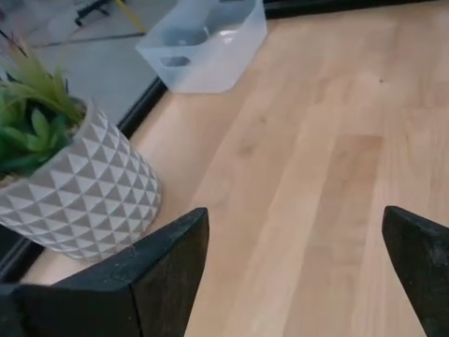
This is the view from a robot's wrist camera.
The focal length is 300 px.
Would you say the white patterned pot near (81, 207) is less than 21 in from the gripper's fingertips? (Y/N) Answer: Y.
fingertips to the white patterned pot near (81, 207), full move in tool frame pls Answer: Left 6.7 in, down 2.4 in and forward 5.3 in.
